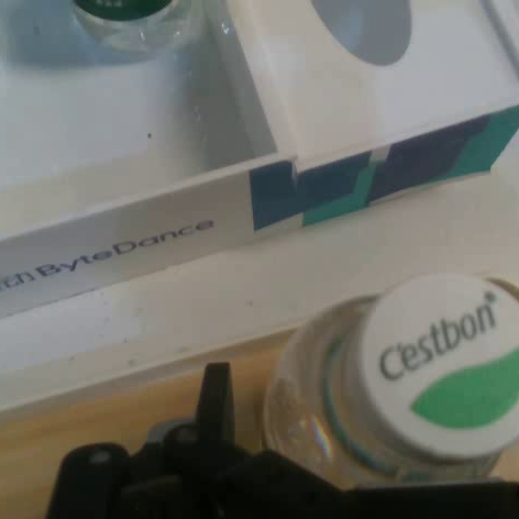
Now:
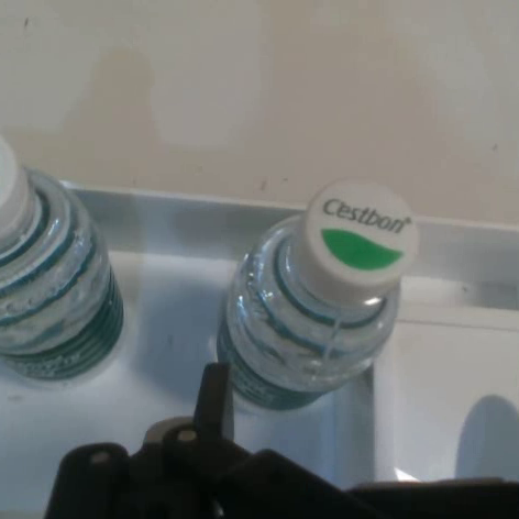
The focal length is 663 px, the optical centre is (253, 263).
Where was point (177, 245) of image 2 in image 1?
out of view
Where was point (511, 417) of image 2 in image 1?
out of view
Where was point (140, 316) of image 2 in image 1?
[0, 20]
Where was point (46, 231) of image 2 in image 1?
out of view
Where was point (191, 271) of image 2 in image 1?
out of view
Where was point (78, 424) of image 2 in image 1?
out of view
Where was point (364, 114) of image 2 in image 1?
out of view
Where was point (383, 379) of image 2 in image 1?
out of view
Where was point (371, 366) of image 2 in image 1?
out of view
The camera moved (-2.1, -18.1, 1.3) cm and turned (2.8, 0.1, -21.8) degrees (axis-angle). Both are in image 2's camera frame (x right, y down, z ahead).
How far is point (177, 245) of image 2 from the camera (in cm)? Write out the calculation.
Same point in image 1: out of view, so can't triangulate
Depth by eye ≈ 35.3 cm
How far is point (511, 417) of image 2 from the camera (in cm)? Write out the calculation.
Same point in image 1: out of view, so can't triangulate
Depth by eye ≈ 28.5 cm
